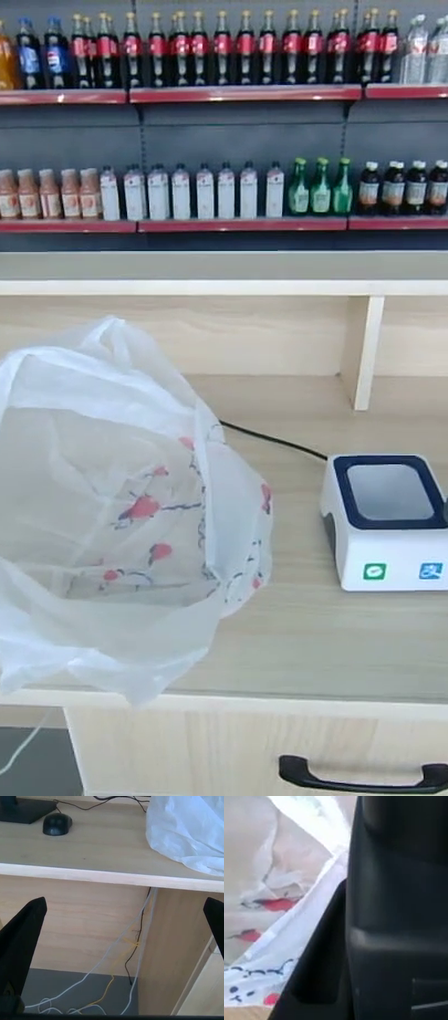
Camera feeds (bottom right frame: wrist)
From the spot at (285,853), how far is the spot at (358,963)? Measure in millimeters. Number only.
470
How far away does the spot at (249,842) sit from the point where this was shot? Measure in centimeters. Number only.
51.8
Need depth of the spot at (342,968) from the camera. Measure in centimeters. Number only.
8.6
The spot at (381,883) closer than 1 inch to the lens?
No
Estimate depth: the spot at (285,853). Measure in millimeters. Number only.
520
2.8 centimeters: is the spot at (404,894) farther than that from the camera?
Yes
